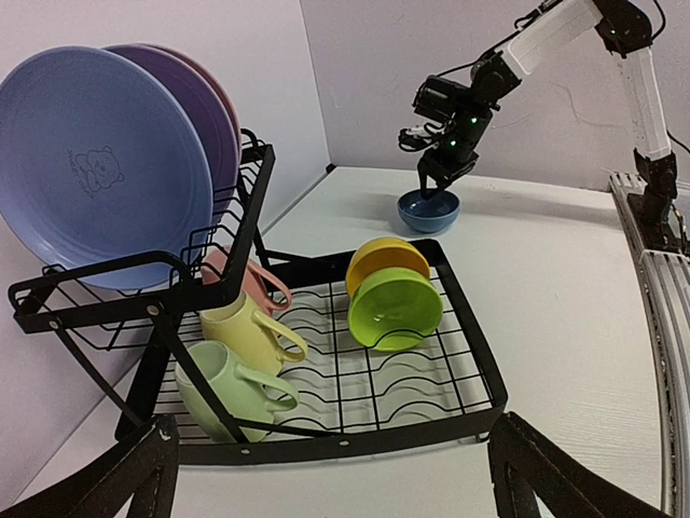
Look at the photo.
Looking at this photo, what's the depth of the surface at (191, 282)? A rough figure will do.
20 cm.
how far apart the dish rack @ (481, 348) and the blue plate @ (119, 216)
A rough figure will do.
37 cm.
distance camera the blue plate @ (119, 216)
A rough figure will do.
26 cm.
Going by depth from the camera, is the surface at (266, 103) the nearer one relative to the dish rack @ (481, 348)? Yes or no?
No.
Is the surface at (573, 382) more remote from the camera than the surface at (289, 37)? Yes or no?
No.
